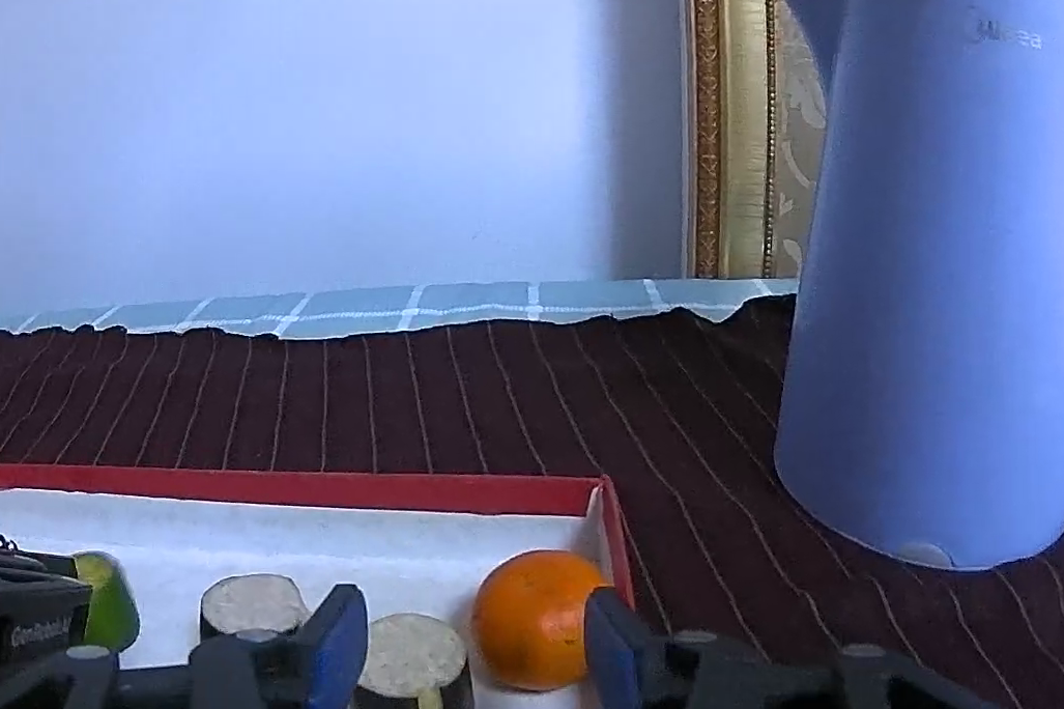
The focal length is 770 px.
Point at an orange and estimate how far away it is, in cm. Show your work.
Position in the image: (527, 608)
Edge pixels: (518, 687), (550, 551)
Span in the image = √((550 - 518)² + (687 - 551)²) = 140 px
Real span ≈ 4.1 cm
Depth = focal length × real span / span in the image = 770 × 4.1 / 140 = 22.5 cm
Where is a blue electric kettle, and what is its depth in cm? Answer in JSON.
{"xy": [958, 370], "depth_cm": 23.2}
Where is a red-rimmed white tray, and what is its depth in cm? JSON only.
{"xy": [418, 543], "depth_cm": 27.7}
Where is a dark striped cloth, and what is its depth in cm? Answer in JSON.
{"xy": [659, 403], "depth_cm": 38.9}
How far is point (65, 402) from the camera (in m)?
0.435
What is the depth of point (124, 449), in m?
0.377
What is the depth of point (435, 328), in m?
0.486
